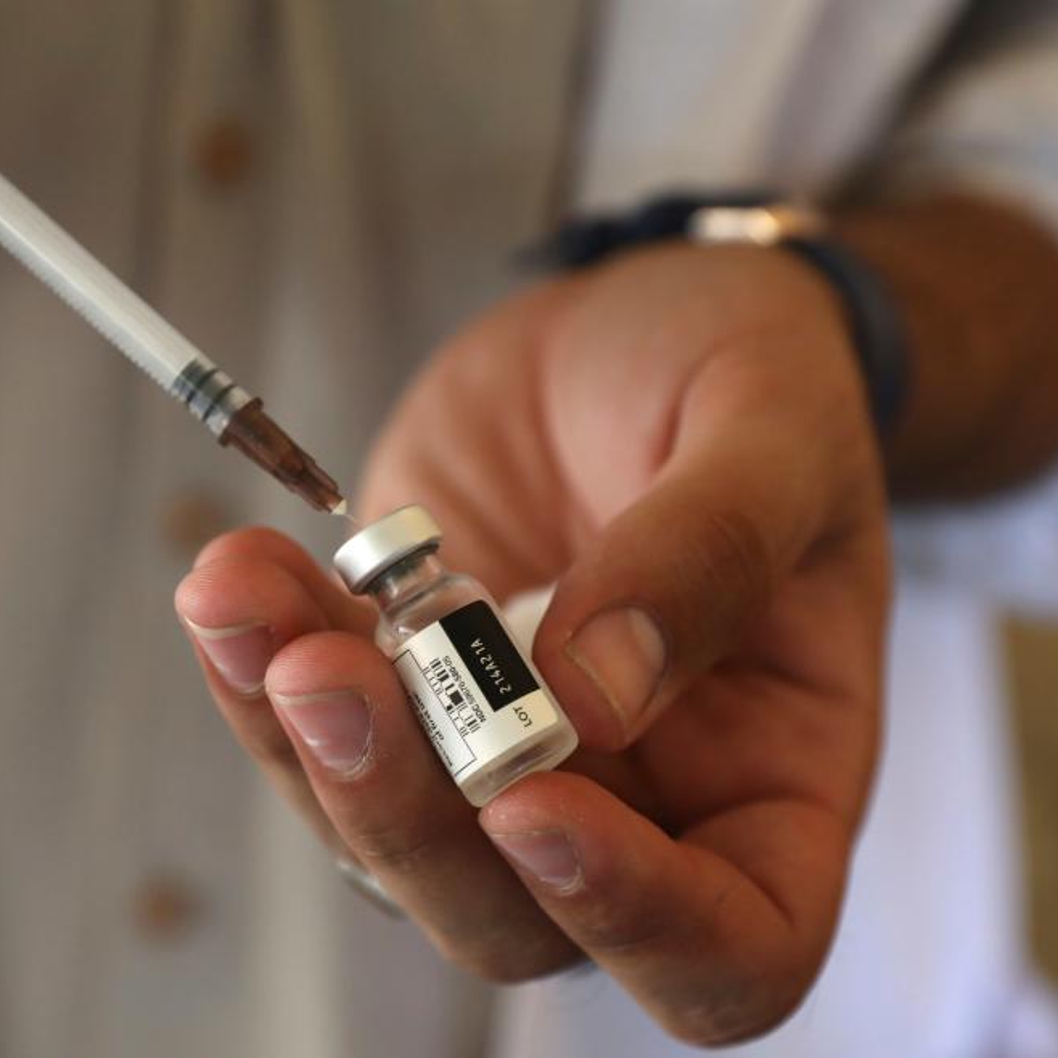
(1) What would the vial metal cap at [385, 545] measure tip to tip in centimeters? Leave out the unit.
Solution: 1.4
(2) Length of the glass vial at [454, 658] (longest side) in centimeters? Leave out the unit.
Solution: 3.7
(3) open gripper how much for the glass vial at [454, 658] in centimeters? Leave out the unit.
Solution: 1.5
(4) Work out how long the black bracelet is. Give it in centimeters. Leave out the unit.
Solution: 6.1
